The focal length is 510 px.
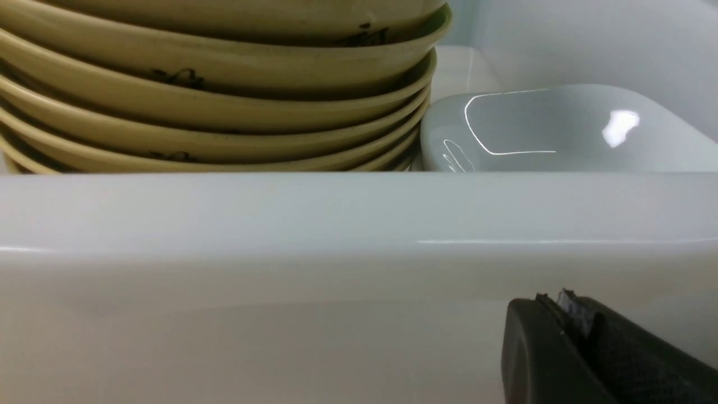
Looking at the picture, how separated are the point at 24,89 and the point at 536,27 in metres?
0.392

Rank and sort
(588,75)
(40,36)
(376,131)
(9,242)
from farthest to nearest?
(588,75), (376,131), (40,36), (9,242)

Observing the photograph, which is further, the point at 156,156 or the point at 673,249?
the point at 156,156

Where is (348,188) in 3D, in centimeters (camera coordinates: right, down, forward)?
(-0.3, -0.5, 12.4)

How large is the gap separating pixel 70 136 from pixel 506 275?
0.513ft

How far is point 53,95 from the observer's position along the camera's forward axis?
173mm

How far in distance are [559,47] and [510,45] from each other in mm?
101

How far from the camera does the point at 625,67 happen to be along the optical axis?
315 millimetres

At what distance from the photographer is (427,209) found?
0.119 metres

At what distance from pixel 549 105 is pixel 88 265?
0.231 m

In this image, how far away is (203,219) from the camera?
11.5 centimetres

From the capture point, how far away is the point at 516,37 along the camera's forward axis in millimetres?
477

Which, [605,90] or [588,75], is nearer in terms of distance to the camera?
[605,90]

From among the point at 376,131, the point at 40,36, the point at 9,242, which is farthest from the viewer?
the point at 376,131

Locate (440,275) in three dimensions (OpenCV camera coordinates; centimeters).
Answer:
(1.8, 1.5, 11.5)

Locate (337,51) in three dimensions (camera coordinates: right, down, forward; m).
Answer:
(-0.008, -0.053, 0.171)

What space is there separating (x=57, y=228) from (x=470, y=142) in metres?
0.175

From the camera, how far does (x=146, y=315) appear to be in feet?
0.382

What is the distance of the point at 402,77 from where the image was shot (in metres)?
0.212

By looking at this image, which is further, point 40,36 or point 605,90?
point 605,90

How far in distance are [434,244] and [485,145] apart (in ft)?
0.465

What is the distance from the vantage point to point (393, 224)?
0.379 feet

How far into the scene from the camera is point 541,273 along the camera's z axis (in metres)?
0.117
